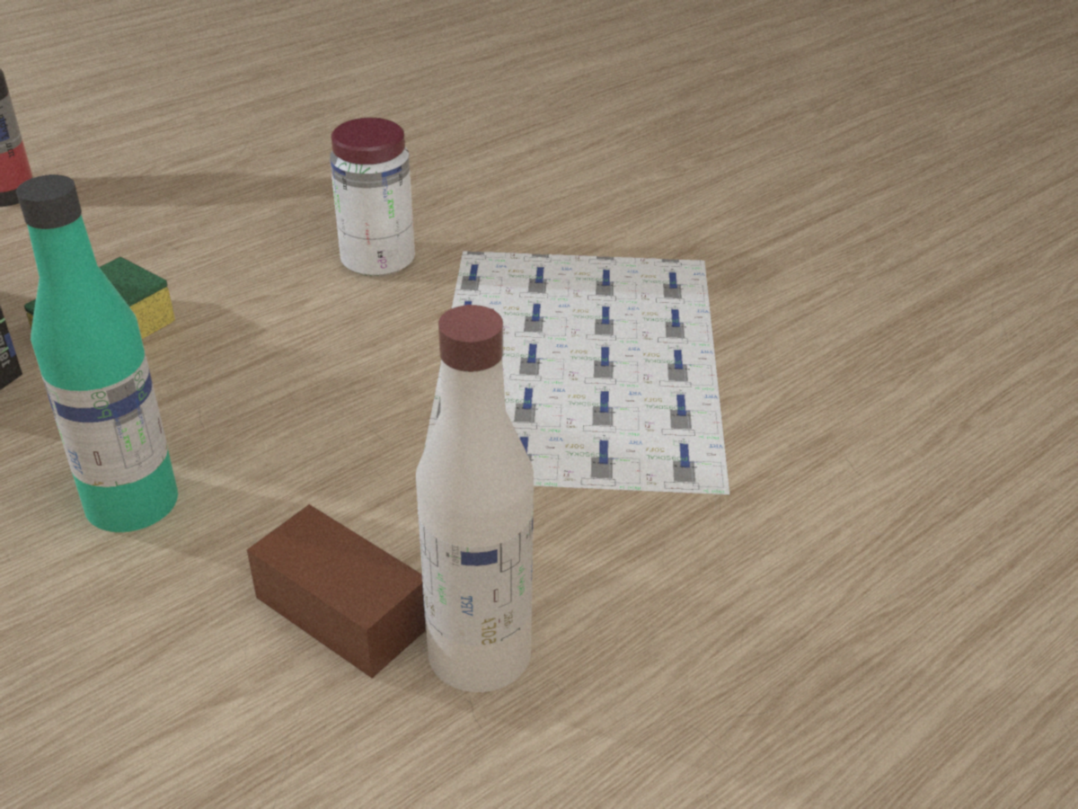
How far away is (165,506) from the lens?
771mm

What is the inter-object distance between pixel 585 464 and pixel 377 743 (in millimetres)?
257

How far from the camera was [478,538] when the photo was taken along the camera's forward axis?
1.942 ft

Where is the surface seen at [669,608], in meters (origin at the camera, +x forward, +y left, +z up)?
(0.718, -0.079, -0.123)

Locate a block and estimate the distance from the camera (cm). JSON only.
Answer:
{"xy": [340, 589], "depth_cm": 67.1}

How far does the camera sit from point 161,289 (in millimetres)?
921

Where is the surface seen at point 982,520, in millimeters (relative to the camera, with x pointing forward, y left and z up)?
(781, -292, -76)

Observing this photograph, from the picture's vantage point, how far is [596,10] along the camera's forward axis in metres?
1.491

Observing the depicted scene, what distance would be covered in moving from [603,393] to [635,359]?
5.1cm

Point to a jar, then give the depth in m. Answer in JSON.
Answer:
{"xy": [372, 196], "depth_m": 0.948}

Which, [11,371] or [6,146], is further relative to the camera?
[6,146]

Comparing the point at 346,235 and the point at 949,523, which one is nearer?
the point at 949,523

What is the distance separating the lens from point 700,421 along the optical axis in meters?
0.858

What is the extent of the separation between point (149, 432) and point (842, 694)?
44.1 centimetres

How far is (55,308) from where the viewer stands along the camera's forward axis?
66.7 centimetres

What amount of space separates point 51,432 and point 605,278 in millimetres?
452

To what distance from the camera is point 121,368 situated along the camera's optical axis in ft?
2.278

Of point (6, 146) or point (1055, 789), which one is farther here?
point (6, 146)

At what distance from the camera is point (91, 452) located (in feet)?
2.361
